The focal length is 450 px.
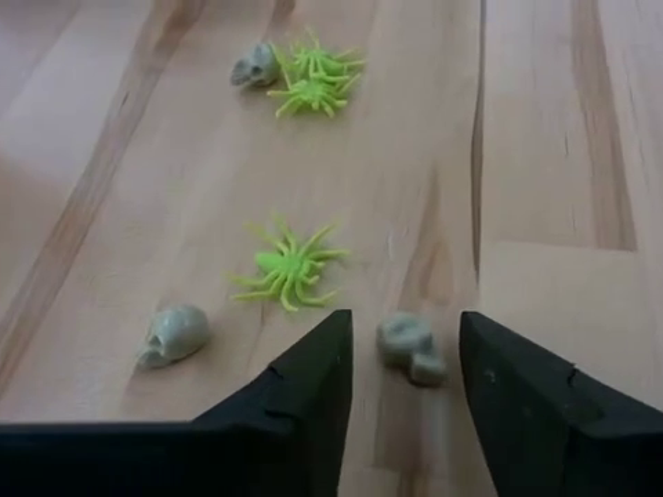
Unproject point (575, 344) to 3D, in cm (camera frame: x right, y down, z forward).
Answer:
(6.1, 2.4, 10.7)

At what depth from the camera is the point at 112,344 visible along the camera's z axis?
12.4cm

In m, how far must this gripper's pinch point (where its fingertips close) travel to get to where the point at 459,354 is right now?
0.014

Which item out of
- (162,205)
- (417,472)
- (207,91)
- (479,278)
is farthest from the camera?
(207,91)

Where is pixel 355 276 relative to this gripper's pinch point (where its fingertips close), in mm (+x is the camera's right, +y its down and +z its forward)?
(-12, -12, 16)

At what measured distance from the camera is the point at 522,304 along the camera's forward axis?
0.375ft

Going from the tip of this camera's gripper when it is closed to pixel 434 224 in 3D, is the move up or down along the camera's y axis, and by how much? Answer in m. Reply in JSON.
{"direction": "up", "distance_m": 0.027}

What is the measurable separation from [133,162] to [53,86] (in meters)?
0.058

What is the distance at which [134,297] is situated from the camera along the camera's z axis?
0.426ft

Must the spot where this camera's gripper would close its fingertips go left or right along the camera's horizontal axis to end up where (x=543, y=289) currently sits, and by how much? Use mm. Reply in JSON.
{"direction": "right", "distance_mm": 38}

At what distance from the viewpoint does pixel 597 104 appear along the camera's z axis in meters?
0.144

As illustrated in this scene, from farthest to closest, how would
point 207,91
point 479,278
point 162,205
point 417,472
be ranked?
point 207,91 → point 162,205 → point 479,278 → point 417,472

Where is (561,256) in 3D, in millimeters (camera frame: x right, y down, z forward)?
(64, 2, 119)

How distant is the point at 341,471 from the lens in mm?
101

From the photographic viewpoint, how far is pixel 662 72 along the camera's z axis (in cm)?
14.8

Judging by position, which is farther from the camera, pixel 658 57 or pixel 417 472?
pixel 658 57

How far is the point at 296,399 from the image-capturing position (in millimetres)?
64

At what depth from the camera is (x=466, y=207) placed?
5.15 inches

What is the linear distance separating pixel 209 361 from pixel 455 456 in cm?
6.5

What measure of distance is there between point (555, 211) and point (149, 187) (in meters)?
0.127

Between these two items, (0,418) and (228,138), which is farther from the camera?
(228,138)

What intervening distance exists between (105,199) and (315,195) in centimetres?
6.8

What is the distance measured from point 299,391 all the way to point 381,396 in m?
0.047

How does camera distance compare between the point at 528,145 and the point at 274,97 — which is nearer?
the point at 528,145

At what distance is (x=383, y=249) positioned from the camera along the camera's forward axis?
0.419ft

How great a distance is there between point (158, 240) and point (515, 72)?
134 mm

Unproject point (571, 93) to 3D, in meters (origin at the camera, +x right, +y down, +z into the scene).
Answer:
(0.083, -0.054, 0.148)
